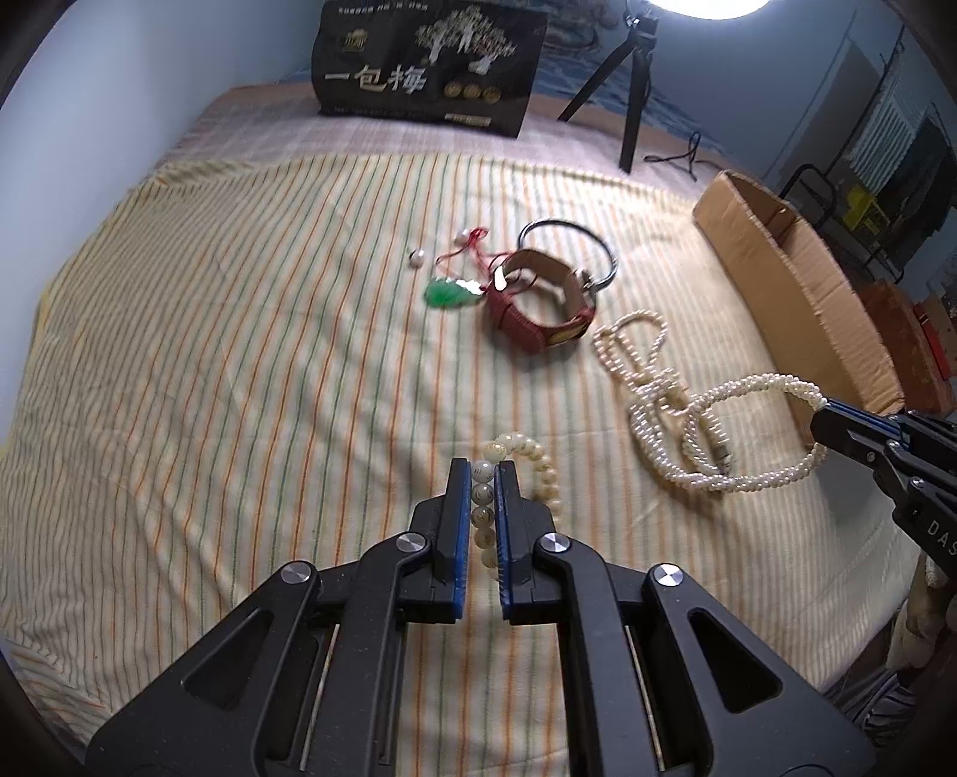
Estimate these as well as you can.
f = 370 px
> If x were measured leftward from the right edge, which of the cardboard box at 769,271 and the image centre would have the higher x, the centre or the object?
the centre
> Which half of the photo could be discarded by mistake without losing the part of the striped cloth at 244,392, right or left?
right
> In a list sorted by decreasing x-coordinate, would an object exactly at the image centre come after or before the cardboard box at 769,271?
after
